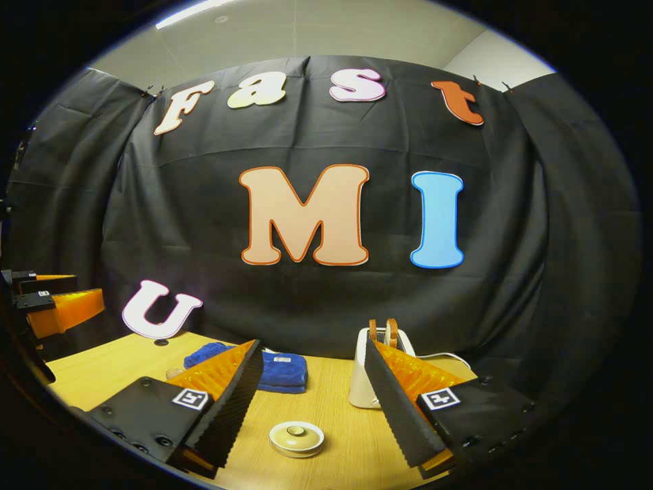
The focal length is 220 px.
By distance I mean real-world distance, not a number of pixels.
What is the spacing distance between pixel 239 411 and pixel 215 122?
0.908 metres

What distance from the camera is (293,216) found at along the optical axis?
62.2 centimetres

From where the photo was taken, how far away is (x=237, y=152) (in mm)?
626

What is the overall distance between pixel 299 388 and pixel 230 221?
569 millimetres

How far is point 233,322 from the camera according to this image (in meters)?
0.665

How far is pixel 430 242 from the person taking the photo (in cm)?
57.7

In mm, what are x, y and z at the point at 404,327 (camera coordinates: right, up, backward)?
(232, -272, -577)

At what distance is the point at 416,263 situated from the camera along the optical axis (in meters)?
0.583

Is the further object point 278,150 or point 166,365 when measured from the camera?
point 278,150

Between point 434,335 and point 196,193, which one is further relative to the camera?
point 196,193

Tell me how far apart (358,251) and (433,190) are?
31.1 cm

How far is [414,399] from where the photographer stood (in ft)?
0.222

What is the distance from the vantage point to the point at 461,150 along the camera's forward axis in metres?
0.574

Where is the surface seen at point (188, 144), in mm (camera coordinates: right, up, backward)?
(-530, 449, -641)

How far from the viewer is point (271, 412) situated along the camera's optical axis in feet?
1.068

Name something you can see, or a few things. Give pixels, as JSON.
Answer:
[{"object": "teacup lid", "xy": [296, 436]}]

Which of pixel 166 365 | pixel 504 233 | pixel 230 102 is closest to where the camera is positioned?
pixel 166 365

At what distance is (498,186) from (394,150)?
385 millimetres
